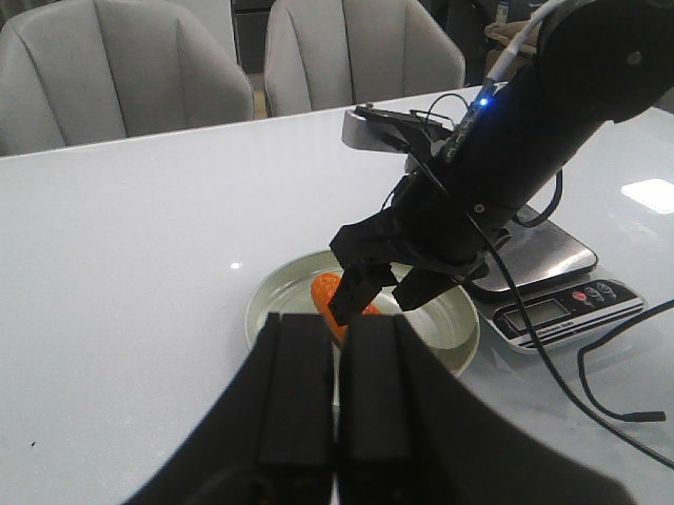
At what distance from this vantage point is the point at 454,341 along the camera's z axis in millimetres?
431

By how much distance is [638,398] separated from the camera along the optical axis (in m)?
0.402

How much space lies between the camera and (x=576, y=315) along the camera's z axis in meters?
0.445

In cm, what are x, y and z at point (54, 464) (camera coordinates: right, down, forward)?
(-19.5, 16.2, 35.8)

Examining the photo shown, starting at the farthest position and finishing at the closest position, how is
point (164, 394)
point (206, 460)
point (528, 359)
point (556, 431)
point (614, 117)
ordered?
point (528, 359)
point (164, 394)
point (556, 431)
point (614, 117)
point (206, 460)

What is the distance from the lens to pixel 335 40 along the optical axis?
1214mm

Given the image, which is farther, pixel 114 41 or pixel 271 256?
pixel 114 41

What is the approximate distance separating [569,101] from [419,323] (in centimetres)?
25.4

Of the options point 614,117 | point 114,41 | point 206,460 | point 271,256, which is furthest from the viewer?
point 114,41

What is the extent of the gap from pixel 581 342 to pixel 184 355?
1.118 ft

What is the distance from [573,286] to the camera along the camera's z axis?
477 mm

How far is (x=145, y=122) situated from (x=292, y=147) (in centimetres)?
45.1

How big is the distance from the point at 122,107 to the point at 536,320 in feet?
3.124

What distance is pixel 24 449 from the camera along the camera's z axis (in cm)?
36.7

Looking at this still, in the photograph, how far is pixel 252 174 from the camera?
29.04 inches

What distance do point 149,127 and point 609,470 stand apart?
3.364ft

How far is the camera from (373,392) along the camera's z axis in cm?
9.0

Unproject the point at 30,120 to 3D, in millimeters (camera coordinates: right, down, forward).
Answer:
(-557, -197, 942)

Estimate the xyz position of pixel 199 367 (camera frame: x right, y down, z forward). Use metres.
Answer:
(-0.114, 0.115, 0.429)

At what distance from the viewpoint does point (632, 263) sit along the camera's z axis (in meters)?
0.548

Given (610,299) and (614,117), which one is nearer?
(614,117)

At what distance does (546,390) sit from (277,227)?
1.111ft
